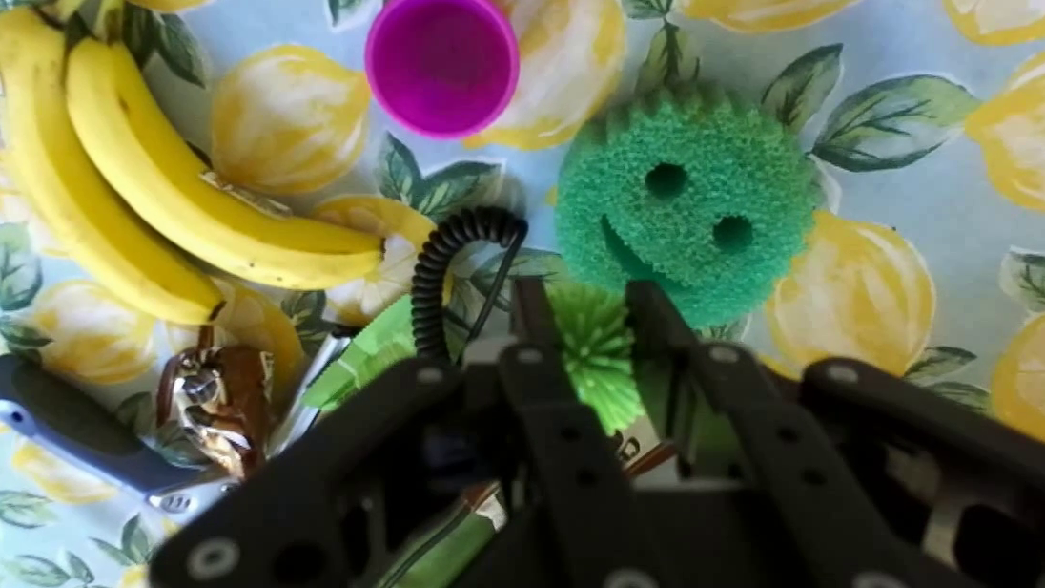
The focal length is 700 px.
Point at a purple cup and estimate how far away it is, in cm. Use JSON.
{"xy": [442, 59], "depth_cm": 29.0}
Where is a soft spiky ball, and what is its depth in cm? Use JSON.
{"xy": [594, 349], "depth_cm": 16.2}
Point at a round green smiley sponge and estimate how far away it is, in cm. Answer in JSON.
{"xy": [690, 197], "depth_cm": 26.5}
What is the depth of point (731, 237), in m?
0.276
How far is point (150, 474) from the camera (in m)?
0.395
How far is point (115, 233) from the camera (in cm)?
33.1
